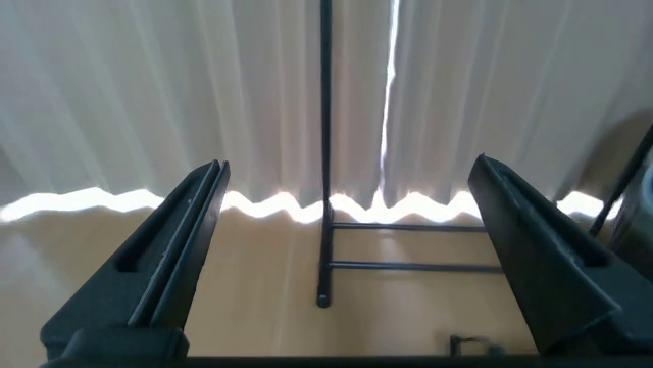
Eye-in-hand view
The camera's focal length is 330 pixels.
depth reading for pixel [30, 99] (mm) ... 1061
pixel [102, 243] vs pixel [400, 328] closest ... pixel [400, 328]
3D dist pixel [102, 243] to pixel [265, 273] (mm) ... 596
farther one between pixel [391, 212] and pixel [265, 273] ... pixel [391, 212]
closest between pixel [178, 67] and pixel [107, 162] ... pixel [178, 67]
